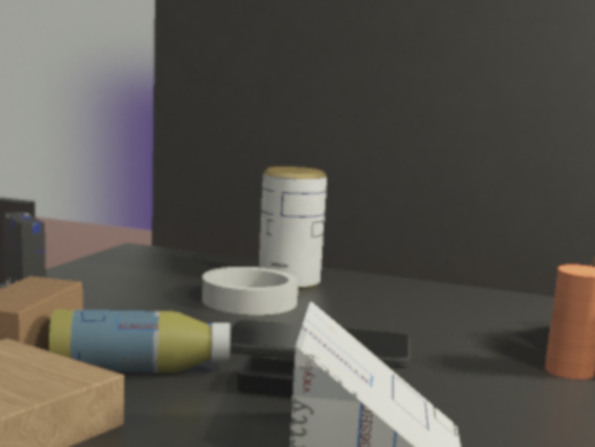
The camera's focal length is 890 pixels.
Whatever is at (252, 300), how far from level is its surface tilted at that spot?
About 90°
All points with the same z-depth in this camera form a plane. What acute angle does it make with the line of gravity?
About 10°
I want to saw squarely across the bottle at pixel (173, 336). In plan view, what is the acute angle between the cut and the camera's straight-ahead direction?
About 7°
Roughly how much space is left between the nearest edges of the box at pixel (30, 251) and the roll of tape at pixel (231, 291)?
About 15 centimeters
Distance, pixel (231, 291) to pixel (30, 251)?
About 19 centimeters
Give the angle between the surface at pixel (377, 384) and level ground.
About 37°
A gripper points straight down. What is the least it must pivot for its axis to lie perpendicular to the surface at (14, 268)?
About 90°
